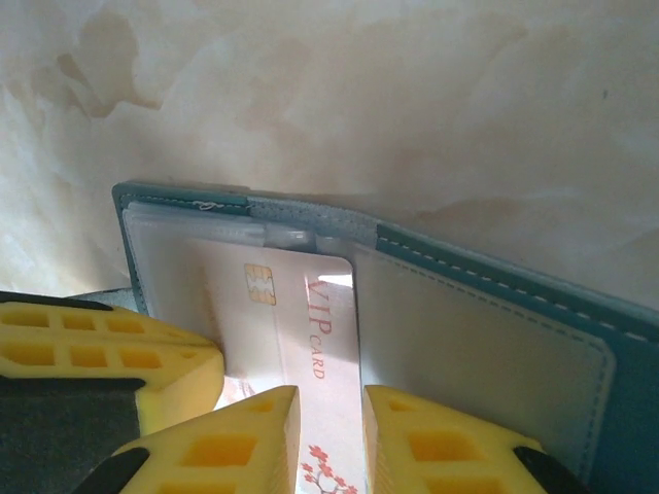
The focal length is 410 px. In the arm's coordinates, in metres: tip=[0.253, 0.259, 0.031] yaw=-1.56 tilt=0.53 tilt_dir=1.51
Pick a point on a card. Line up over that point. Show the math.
Card: at (293, 309)
Where the gripper would land: (355, 375)
Offset right in the picture ≈ -0.018 m
Offset up in the picture ≈ 0.014 m
Picture right, in the arm's axes = (cos(yaw), sin(yaw)) = (cos(-1.56), sin(-1.56)) = (0.011, -1.000)
Picture up, in the arm's axes = (-sin(yaw), cos(yaw)) = (1.000, 0.011)
Move = offset right × picture right + offset up × picture up = -0.018 × (0.011, -1.000) + 0.014 × (1.000, 0.011) = (0.014, 0.018) m
New position = tip + move = (0.253, 0.259) + (0.014, 0.018) = (0.267, 0.277) m
Length of the move = √(0.014² + 0.018²) = 0.023 m
Lined up before the move (within 0.02 m)? 0.023 ≥ 0.02, so no
